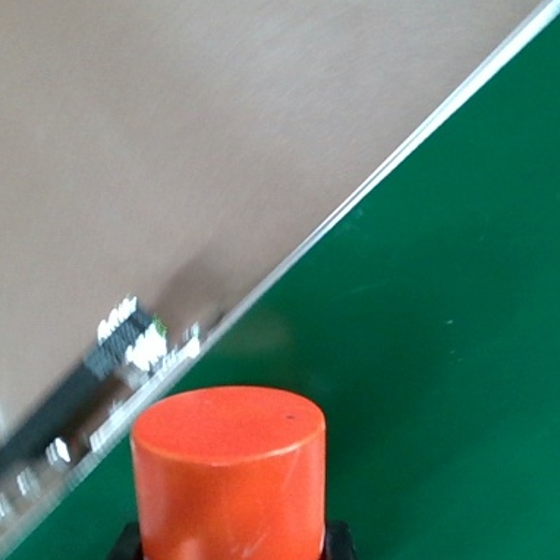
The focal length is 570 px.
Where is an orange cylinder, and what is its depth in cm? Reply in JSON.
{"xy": [227, 456], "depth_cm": 11.3}
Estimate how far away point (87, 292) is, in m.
0.23
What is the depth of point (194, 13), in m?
0.21
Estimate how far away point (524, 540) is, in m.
0.18
